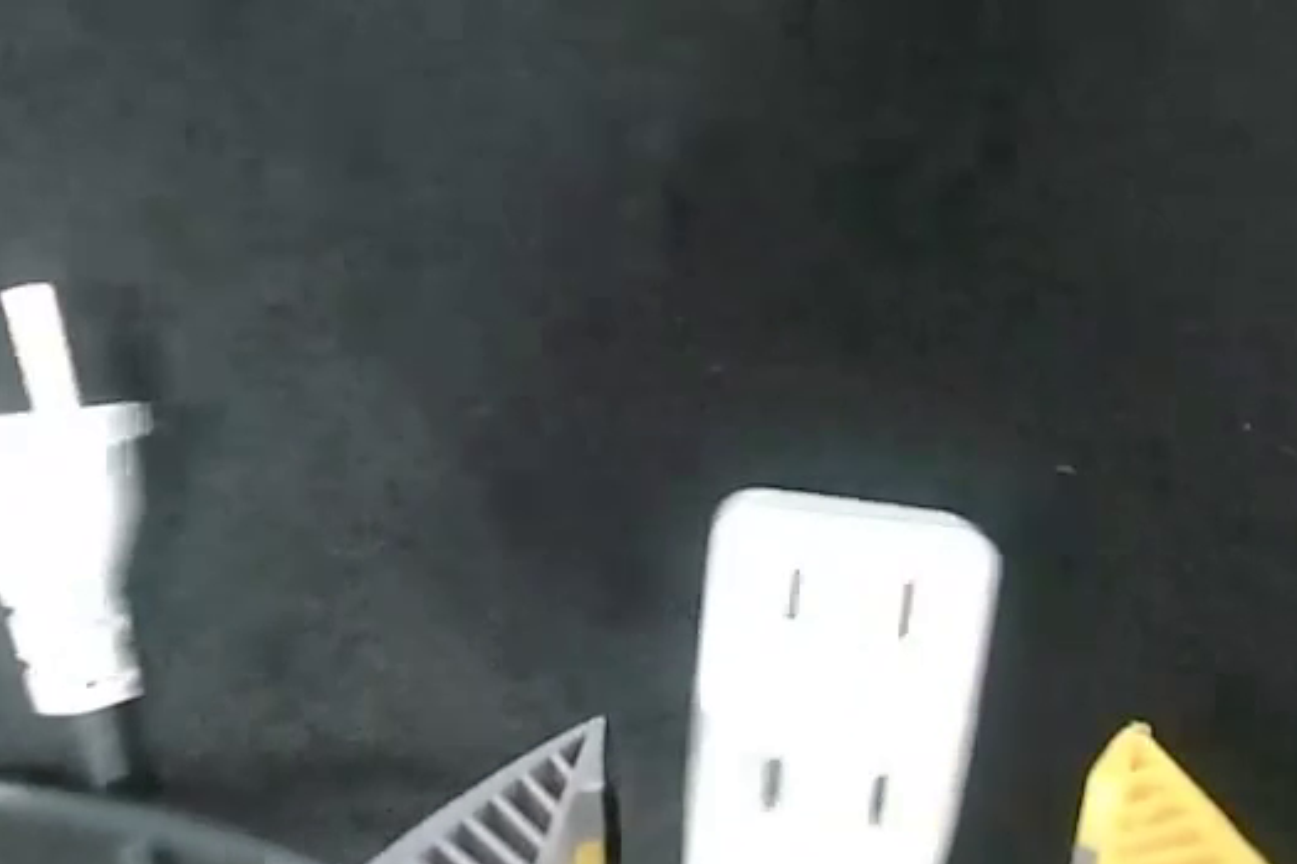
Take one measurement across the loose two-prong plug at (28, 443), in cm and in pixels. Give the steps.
True size ≈ 5.3 cm
Edge pixels: (28, 285), (28, 691)
Size in pixels = 691 − 285 = 406 px
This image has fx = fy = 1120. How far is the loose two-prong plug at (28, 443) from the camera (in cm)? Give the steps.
Depth = focal length × true size / size in pixels = 1120 × 5.3 / 406 = 14.6 cm
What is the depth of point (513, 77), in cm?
13.6
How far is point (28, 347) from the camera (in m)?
0.14
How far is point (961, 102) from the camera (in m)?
0.13
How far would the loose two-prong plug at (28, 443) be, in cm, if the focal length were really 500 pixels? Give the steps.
Depth = focal length × true size / size in pixels = 500 × 5.3 / 406 = 6.5 cm
